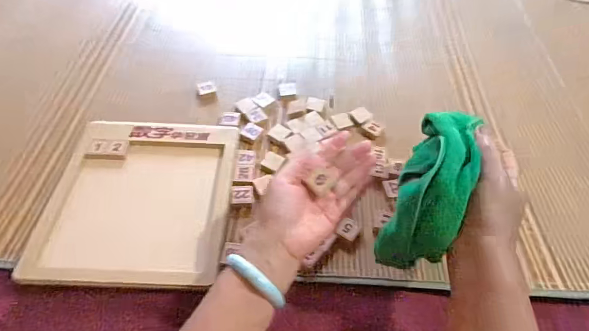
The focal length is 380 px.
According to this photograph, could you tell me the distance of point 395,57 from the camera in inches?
29.48

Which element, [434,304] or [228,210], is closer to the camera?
[434,304]

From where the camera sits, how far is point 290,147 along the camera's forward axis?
578mm

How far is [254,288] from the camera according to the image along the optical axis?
36.9cm

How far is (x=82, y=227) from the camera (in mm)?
477

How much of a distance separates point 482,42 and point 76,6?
32.83 inches

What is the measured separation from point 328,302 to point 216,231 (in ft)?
0.54

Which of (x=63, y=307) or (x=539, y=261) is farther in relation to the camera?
(x=539, y=261)

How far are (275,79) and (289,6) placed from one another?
0.31 m

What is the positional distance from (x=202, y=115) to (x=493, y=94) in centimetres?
50.7

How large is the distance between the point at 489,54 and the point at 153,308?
0.72 metres

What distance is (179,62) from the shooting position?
28.53 inches

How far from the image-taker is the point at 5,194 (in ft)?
1.67

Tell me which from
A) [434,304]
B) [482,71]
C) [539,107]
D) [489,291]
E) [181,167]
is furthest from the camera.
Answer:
[482,71]

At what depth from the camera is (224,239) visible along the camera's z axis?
1.581 ft

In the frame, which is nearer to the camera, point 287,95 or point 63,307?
point 63,307

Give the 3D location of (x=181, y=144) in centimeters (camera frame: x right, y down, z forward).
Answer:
(-16.9, -3.2, 56.9)

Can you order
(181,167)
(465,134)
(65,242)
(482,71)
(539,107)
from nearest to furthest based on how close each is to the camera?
(465,134) → (65,242) → (181,167) → (539,107) → (482,71)

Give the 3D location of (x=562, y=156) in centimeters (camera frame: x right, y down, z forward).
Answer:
(40.5, -1.3, 58.0)

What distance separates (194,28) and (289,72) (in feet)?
0.84

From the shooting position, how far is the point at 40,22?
722 millimetres

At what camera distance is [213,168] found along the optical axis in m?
0.54

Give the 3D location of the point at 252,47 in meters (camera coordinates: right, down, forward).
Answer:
(-0.087, -0.246, 0.791)
